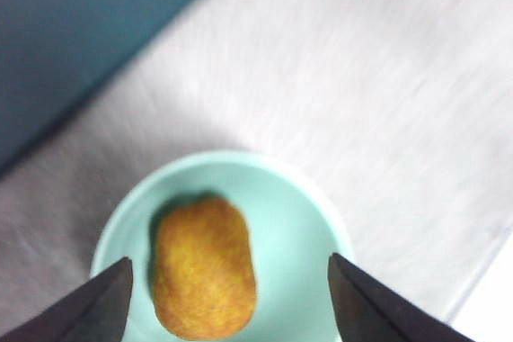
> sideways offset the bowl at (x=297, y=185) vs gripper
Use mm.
right by 33 mm
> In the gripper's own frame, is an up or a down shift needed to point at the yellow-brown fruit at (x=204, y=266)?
down
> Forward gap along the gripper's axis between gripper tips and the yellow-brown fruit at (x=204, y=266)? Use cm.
6.2 cm
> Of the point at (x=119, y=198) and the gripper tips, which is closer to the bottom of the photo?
the gripper tips
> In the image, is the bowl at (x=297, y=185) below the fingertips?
no
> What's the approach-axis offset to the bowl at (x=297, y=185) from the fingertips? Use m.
0.087 m
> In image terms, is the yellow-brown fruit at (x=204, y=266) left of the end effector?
yes
